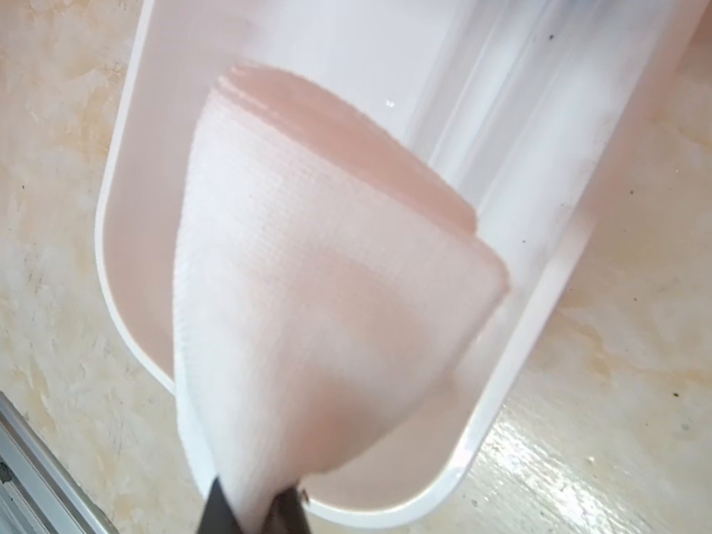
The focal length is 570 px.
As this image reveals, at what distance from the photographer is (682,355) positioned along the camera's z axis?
0.690ft

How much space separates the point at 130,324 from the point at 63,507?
21.9cm

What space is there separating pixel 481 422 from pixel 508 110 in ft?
0.34

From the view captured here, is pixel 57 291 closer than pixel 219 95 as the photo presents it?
No

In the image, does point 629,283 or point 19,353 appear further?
point 19,353

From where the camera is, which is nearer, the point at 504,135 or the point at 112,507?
the point at 504,135

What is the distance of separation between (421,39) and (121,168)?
12.9 cm

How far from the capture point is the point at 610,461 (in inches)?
8.88

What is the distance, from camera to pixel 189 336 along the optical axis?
0.289 feet

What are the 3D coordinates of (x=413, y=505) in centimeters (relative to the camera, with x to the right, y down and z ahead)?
(1.4, 6.4, 18.4)

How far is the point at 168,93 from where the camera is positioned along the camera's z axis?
221 millimetres

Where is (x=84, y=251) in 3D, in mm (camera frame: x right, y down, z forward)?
(-166, -8, 325)

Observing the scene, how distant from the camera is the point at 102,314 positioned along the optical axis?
326mm

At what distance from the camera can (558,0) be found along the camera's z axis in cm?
19.9

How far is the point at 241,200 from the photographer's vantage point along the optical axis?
86mm

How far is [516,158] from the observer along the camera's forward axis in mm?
214

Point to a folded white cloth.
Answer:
(308, 308)
